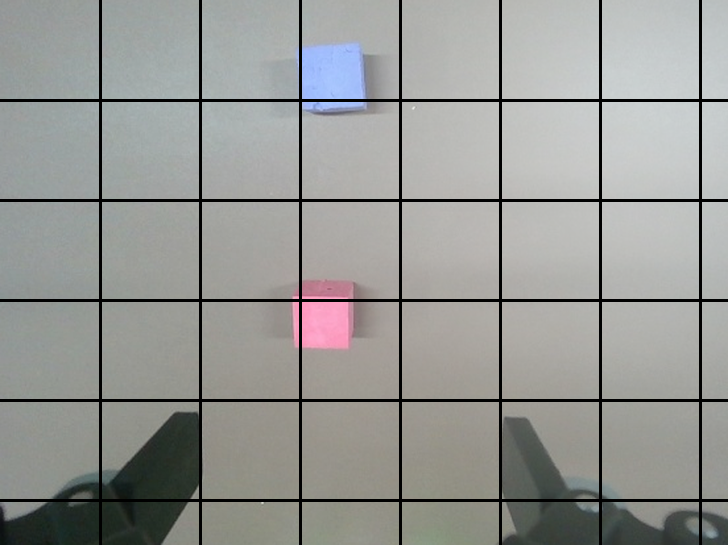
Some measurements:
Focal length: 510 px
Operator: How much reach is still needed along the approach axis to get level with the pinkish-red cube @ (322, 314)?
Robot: ~0.38 m
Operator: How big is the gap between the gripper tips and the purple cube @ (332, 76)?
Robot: ~0.40 m
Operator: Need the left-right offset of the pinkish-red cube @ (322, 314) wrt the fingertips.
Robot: left by 0.06 m
